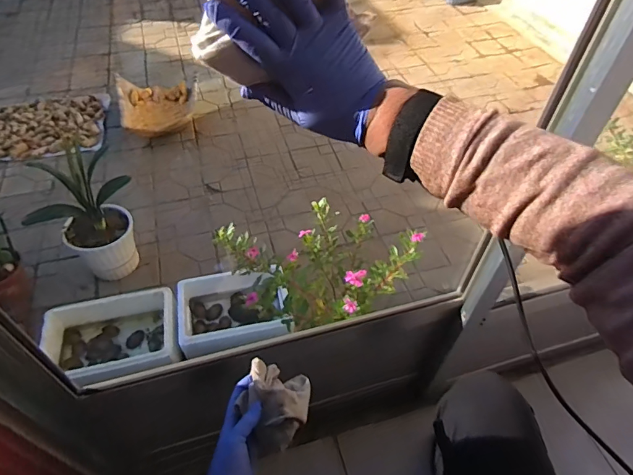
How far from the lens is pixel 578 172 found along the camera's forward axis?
284 millimetres

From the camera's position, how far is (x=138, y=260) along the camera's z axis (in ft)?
5.632

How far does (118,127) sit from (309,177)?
1.090m

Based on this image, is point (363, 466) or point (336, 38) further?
point (363, 466)

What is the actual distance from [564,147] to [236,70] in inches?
10.02

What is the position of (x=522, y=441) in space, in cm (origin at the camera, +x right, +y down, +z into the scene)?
(28.6, 28.3, 58.3)

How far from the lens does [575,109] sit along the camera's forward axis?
18.85 inches

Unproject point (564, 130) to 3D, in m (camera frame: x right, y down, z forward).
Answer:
(0.295, -0.127, 0.500)

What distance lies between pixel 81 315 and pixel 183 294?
331mm

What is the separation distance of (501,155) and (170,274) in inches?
62.70

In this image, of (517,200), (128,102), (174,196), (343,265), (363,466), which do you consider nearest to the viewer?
(517,200)

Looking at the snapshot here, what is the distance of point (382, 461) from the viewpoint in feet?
3.249

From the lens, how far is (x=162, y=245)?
71.09 inches

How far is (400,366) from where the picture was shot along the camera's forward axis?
1.055 m

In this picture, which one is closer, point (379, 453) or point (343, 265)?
point (379, 453)

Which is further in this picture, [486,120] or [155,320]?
[155,320]

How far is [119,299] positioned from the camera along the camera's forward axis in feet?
4.738

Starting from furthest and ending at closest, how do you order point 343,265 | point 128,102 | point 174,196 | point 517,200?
point 128,102, point 174,196, point 343,265, point 517,200

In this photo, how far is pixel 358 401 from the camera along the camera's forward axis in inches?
41.52

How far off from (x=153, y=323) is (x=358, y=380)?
0.830 metres

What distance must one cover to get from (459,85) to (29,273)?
8.319 feet

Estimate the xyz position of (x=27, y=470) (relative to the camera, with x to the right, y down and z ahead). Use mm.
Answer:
(-420, 338, 611)

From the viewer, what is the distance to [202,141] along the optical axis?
7.340 ft
